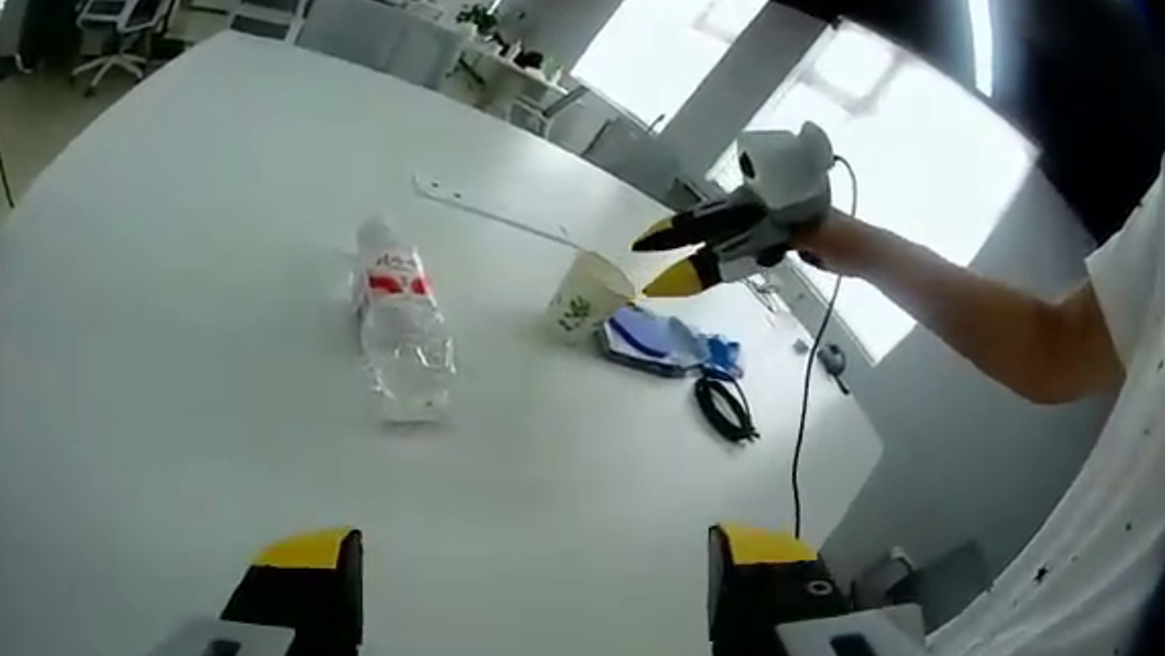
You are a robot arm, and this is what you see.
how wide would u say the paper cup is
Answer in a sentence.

The real width of the paper cup is roughly 5.7 cm.

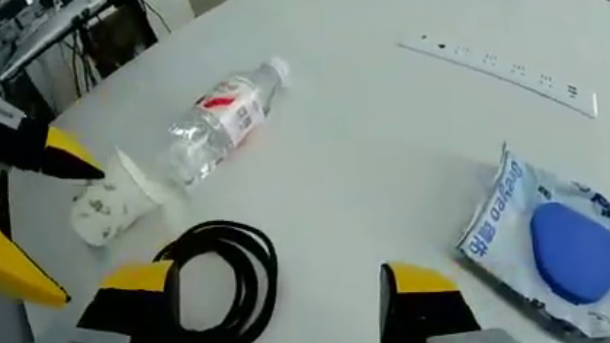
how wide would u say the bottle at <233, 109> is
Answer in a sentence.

The real width of the bottle at <233, 109> is roughly 5.7 cm.

